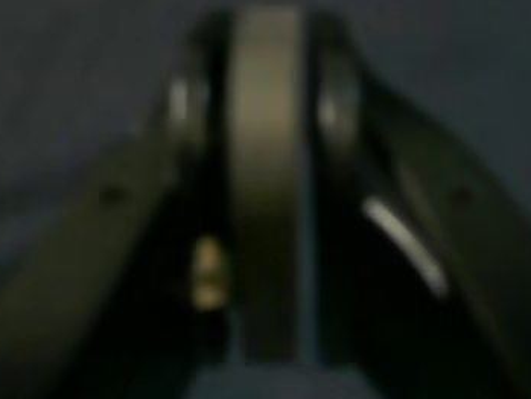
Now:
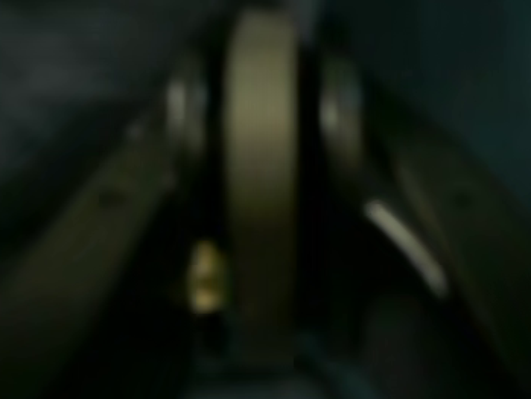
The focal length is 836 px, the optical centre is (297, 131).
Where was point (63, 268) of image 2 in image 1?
on the gripper
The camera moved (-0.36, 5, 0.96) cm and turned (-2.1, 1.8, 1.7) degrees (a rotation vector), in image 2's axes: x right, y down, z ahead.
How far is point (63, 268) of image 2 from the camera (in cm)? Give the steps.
Same point in image 1: it moves with the camera, so can't triangulate
Estimated depth ≈ 7.3 cm
